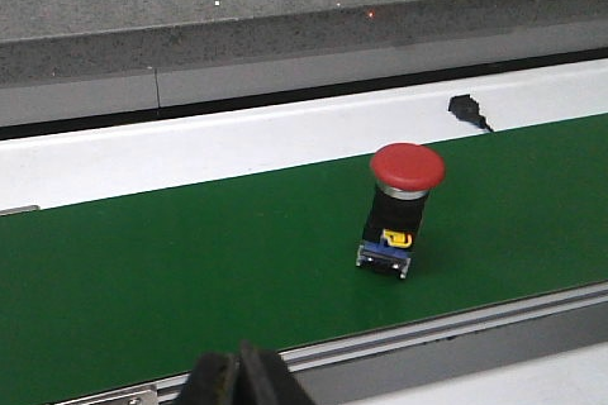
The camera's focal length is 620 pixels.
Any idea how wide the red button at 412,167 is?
37 mm
